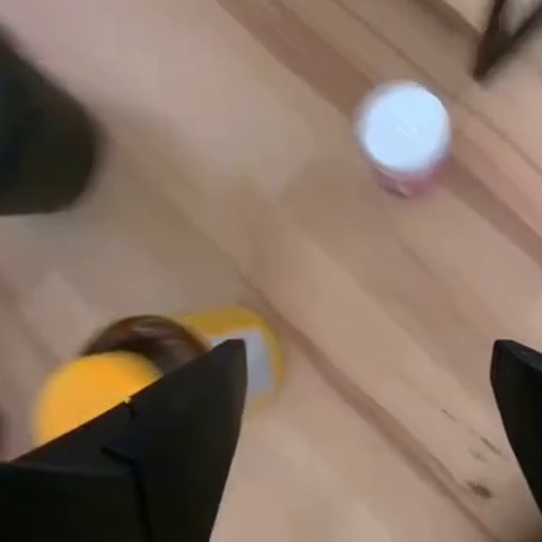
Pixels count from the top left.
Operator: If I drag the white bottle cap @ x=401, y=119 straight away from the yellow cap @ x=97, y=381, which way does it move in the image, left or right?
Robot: right
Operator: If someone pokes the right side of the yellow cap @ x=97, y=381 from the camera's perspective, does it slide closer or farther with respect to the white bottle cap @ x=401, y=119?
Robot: farther
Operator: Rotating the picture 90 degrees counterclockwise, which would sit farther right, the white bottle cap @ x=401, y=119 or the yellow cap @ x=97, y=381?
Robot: the yellow cap
